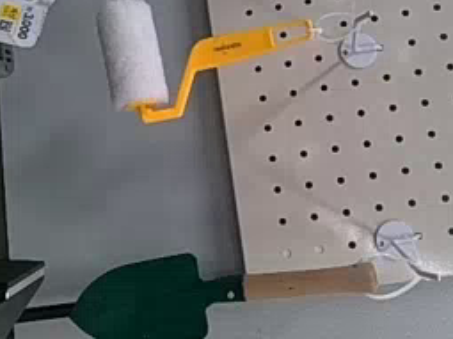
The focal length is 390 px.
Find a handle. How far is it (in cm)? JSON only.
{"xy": [345, 279], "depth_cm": 25.5}
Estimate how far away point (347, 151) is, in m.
0.352
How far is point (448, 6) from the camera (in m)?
0.356
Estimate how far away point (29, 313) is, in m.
0.388
